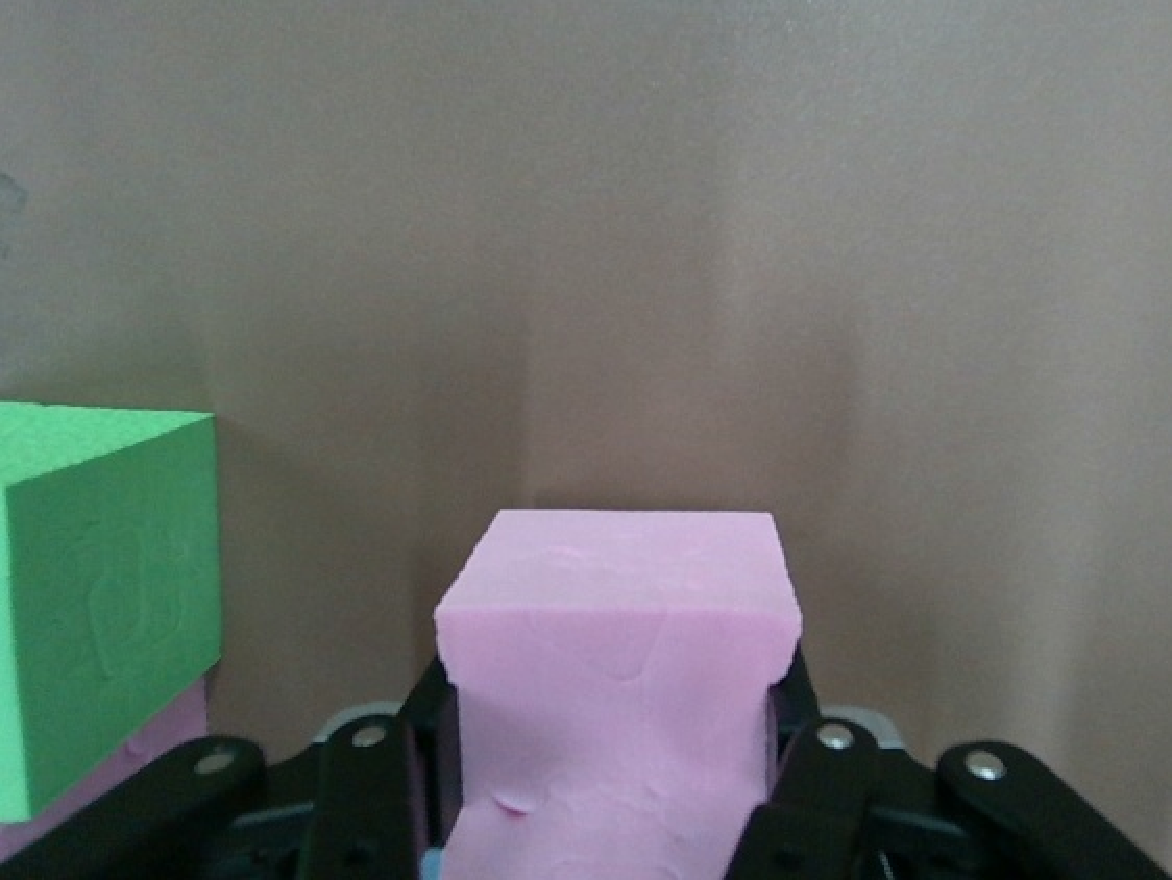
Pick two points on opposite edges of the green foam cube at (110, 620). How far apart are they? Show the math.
True size ≈ 7.1 cm
Opposite edges: (110, 409), (110, 753)
Size in the image = 753 - 409 = 344 px
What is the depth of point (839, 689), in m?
0.195
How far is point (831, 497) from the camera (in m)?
0.188
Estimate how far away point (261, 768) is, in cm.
10.9
